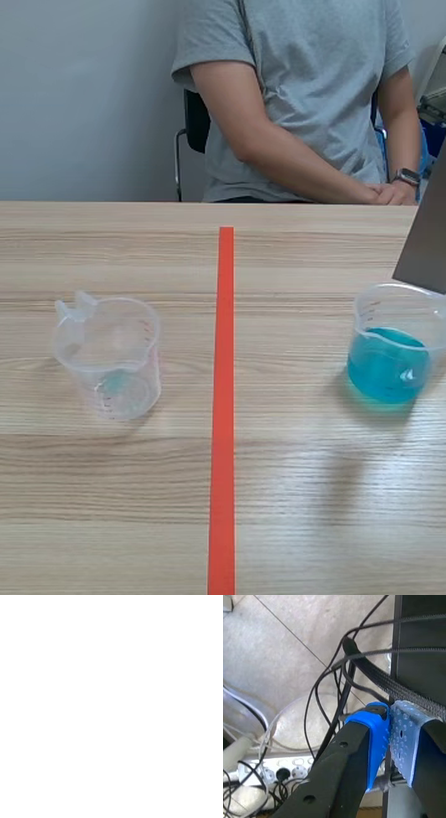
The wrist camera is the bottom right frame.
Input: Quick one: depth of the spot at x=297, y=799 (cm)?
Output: 6.8 centimetres
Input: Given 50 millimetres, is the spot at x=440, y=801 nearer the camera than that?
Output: No
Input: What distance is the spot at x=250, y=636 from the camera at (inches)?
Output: 29.7 inches
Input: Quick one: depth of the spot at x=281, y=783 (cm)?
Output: 77.3 centimetres
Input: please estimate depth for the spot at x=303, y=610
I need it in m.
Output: 0.739 metres
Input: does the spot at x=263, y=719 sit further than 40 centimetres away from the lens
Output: Yes
